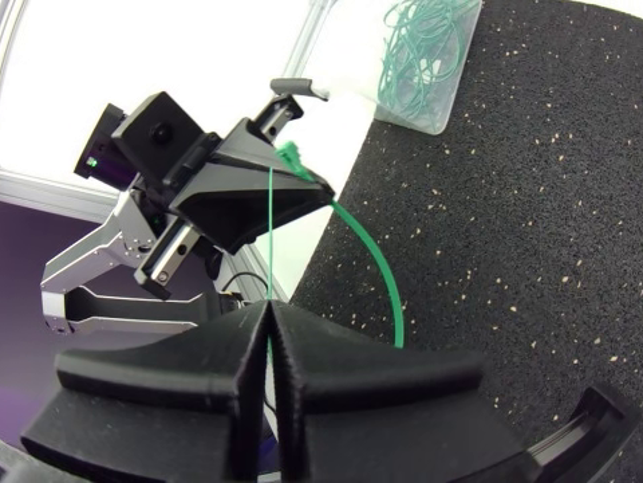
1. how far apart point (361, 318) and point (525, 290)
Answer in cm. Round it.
Somewhere around 22 centimetres.
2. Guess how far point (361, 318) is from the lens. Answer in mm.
Estimated at 402 millimetres.
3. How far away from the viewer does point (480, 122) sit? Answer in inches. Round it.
Its depth is about 12 inches.
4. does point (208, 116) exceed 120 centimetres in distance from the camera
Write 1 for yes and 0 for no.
0
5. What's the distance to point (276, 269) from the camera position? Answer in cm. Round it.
Around 62 centimetres.
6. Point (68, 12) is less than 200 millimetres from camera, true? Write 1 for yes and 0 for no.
0
